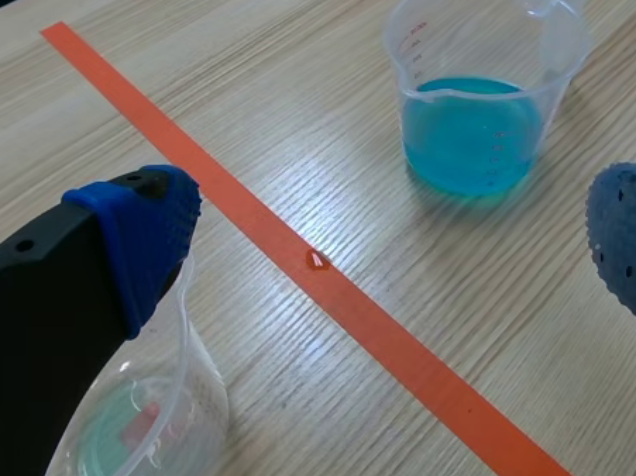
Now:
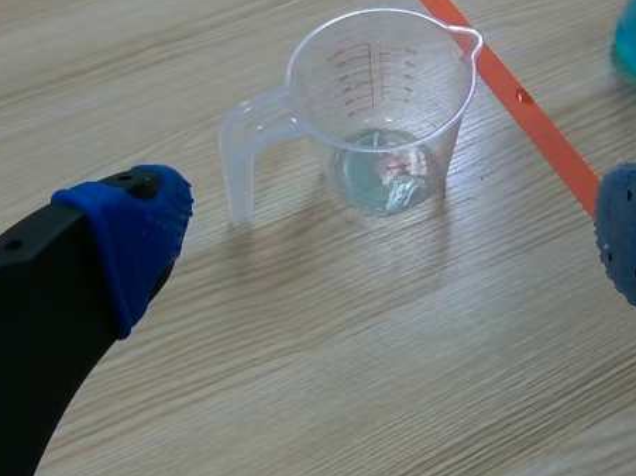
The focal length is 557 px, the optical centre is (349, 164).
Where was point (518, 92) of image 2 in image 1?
[309, 255]
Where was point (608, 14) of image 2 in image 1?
[393, 120]
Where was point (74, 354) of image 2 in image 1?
on the gripper
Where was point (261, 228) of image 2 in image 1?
out of view
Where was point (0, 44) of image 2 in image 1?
out of view
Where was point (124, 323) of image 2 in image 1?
on the gripper
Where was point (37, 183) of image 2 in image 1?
out of view
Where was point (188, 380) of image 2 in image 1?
out of view
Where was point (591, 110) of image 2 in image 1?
[402, 254]
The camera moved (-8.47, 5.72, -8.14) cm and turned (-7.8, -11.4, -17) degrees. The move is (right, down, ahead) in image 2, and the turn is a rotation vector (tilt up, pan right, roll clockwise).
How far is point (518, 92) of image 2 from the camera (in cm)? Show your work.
In image 1: (309, 255)
Lens distortion: small
With the camera's turn undone = (309, 255) rotated by (7.8, 11.4, 17) degrees = (405, 180)
Shift in x = 405 − 518 = -113 px
Pixels from centre = 405 − 349 = 56 px
Depth = (focal length × move right − pixels from centre × move ahead) ÷ shift = (557 × (-8.47) − 56 × (-8.14)) ÷ (-113) = (-4717.79 − (-455.84)) ÷ (-113) = -4261.95 ÷ (-113) = 37.7 cm
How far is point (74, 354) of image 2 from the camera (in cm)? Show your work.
In image 1: it moves with the camera, so can't triangulate
Depth by eye ≈ 8.6 cm
